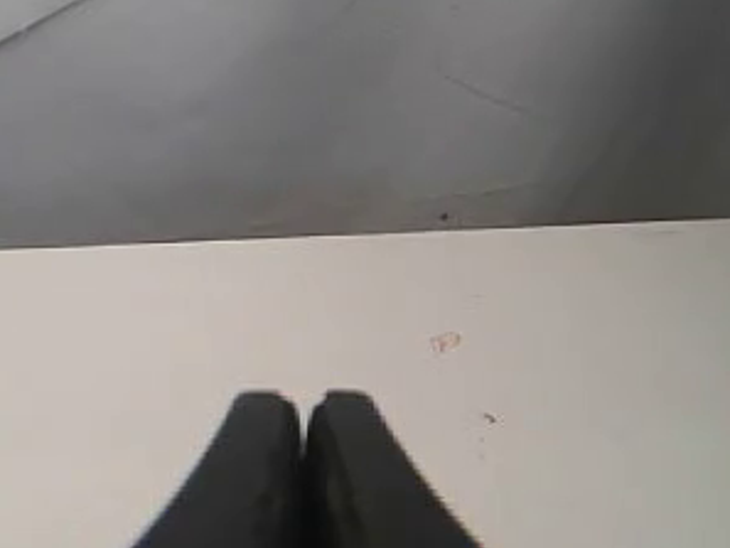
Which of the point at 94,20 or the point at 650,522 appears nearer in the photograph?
the point at 650,522

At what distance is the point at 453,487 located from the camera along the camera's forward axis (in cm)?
49.8

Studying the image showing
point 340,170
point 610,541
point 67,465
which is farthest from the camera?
point 340,170

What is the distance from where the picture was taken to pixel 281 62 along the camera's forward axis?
925mm

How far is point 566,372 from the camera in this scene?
1.888ft

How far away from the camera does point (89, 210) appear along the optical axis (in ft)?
3.184

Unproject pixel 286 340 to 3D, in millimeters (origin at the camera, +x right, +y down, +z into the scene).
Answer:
(-39, 33, 602)

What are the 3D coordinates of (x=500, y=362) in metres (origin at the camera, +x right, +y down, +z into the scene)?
(0.064, 0.042, 0.582)

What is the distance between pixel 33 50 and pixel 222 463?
2.818 feet

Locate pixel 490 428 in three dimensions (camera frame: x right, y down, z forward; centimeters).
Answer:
(5.4, 6.7, 53.4)

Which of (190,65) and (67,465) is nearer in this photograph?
(67,465)

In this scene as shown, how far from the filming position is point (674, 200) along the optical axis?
100.1 centimetres

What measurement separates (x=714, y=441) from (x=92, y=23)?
1.877ft

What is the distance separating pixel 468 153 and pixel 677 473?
49.7 cm

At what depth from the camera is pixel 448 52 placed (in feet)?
3.058

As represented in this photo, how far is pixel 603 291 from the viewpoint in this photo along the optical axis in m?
0.645

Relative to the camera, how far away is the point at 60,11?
2.917 feet

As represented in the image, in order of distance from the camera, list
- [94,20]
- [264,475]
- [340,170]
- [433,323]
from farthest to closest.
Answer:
[340,170] → [94,20] → [433,323] → [264,475]

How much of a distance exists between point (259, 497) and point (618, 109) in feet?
2.968

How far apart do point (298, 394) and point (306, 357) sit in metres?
0.032

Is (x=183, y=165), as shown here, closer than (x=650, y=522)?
No

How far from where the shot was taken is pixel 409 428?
0.534 m

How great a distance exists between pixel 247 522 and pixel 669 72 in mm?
913
